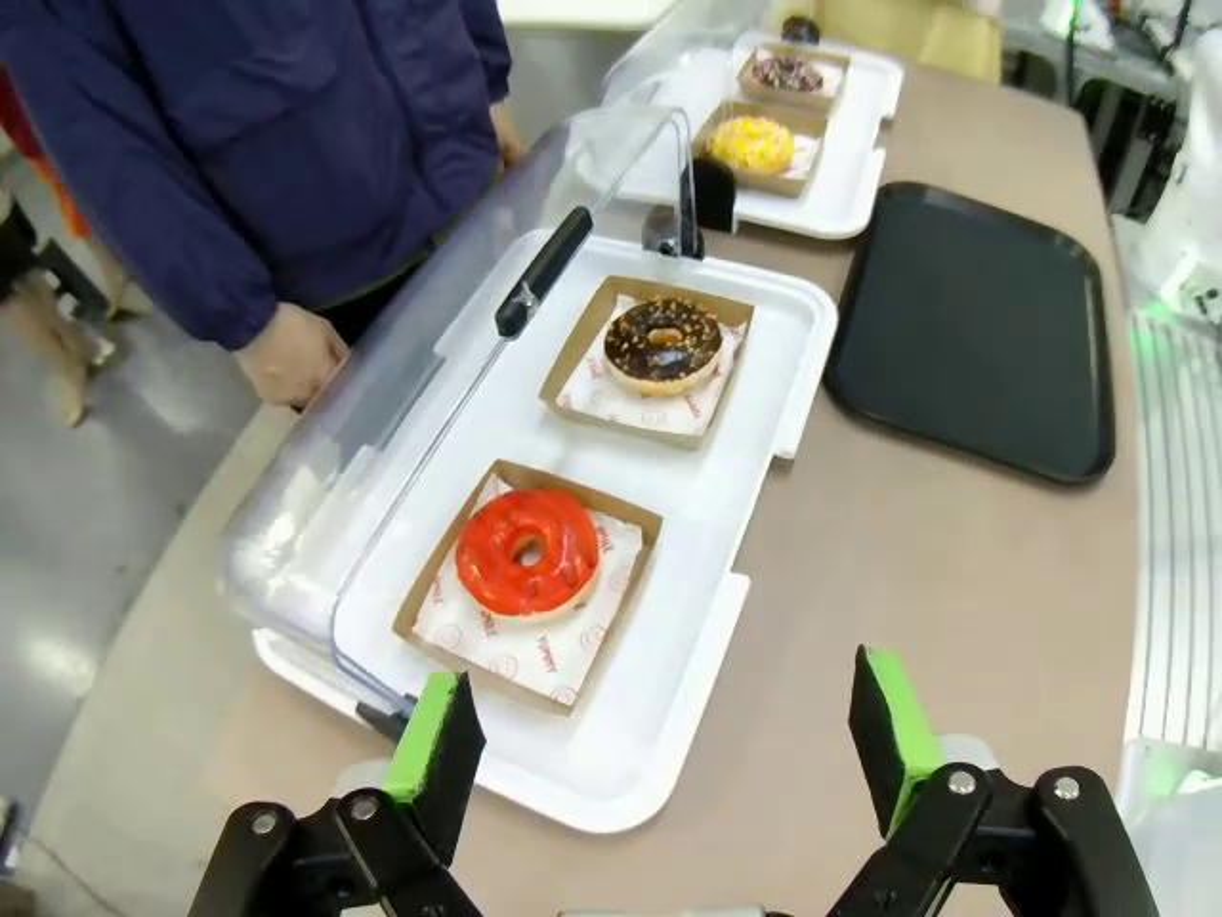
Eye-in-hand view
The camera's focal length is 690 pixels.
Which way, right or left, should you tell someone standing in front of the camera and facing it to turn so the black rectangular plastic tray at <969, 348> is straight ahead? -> left
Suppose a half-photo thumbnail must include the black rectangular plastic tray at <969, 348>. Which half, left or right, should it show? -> right
